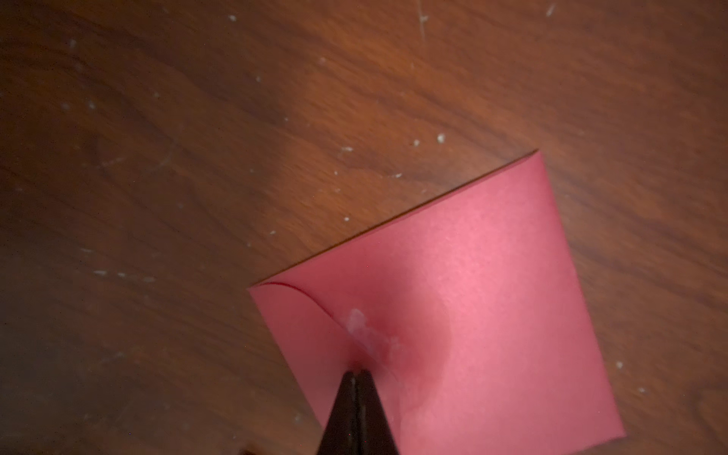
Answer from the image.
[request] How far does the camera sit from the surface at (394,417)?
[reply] 4 in
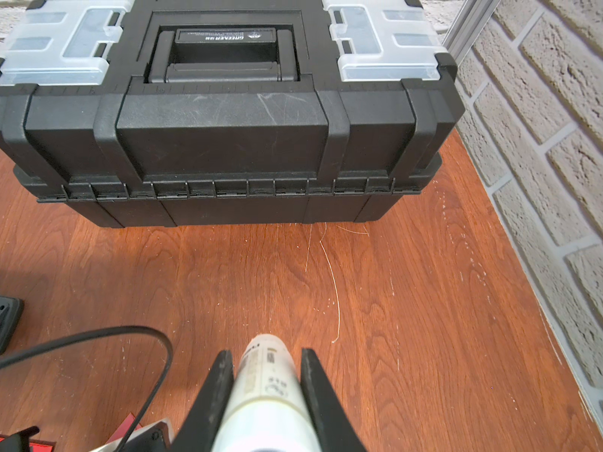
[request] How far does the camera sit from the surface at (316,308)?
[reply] 12 in
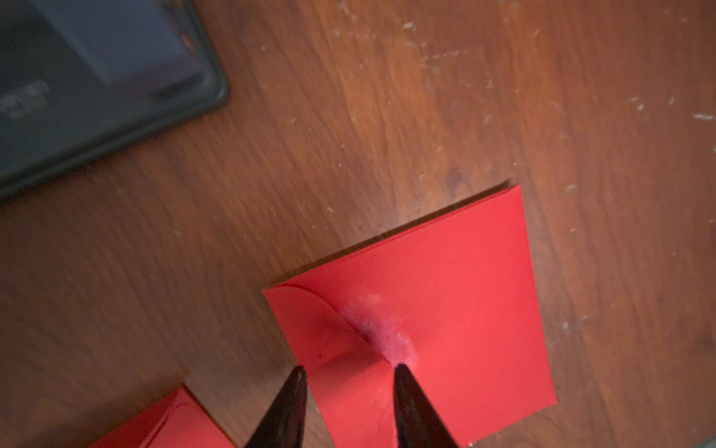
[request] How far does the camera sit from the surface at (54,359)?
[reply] 4 in
